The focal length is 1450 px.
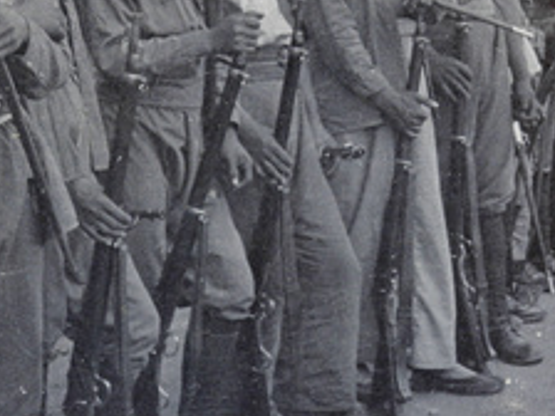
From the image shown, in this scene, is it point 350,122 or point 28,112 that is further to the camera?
point 350,122

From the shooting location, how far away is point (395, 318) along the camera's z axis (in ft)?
18.9

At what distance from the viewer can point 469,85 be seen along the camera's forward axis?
6.12 metres

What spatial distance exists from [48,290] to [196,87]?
89cm

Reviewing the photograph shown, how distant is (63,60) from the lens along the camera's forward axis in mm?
3878

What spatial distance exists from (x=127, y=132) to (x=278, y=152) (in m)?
0.90

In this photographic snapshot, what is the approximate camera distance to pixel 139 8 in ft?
14.9

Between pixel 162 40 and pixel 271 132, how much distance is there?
71 centimetres

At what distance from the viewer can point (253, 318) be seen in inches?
198

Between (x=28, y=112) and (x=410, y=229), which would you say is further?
(x=410, y=229)

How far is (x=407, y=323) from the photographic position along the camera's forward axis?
5.89 meters

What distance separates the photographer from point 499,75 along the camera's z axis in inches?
253

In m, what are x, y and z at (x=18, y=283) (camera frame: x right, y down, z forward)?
(-0.70, 0.20, 3.86)

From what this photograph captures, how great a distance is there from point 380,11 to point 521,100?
1312mm

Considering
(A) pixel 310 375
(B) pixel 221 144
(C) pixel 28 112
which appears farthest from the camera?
(A) pixel 310 375

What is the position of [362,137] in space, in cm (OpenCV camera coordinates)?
(33, -28, 567)

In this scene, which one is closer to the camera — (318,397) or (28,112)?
(28,112)

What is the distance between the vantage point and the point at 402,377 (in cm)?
579

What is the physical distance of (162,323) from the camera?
178 inches

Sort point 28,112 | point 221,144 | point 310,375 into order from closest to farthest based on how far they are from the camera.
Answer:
point 28,112 → point 221,144 → point 310,375

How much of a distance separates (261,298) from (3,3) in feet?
5.55

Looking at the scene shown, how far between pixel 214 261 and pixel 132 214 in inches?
14.8

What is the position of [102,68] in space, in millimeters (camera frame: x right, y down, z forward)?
(-545, -437, 4481)
